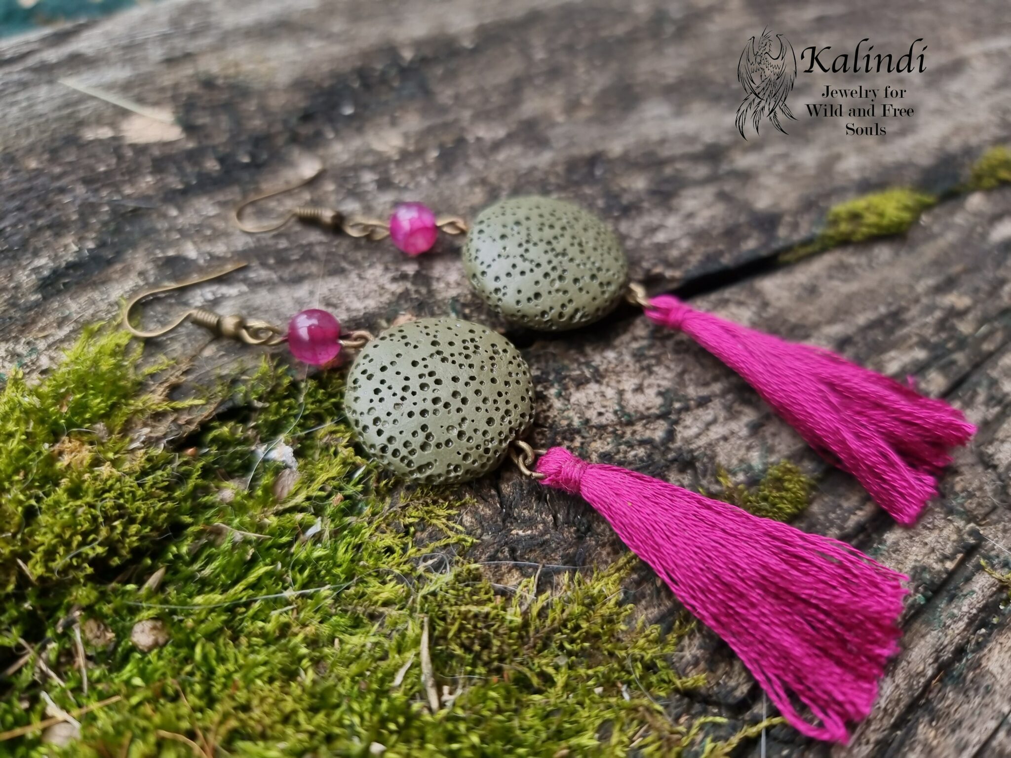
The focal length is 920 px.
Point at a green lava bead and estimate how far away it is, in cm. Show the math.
Position in the image: (440, 399)
Endpoints: (345, 401), (533, 397)
Size in pixels = sqrt((533 - 345)^2 + (401 - 397)^2) = 188 px
Real size ≈ 2.5 cm
Depth = focal length * real size / size in pixels = 920 * 2.5 / 188 = 12.2 cm
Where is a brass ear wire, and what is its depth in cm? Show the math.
Position in the image: (208, 318)
Endpoints: (128, 303), (283, 333)
Size in pixels = sqrt((283 - 128)^2 + (333 - 303)^2) = 158 px
Real size ≈ 2.3 cm
Depth = focal length * real size / size in pixels = 920 * 2.3 / 158 = 13.4 cm
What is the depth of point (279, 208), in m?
0.153
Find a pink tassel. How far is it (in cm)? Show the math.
Position in the image: (758, 587)
Endpoints: (552, 448), (879, 675)
Size in pixels = sqrt((879 - 552)^2 + (675 - 448)^2) = 398 px
Real size ≈ 4.9 cm
Depth = focal length * real size / size in pixels = 920 * 4.9 / 398 = 11.3 cm
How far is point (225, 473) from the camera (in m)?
0.123
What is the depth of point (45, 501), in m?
0.110
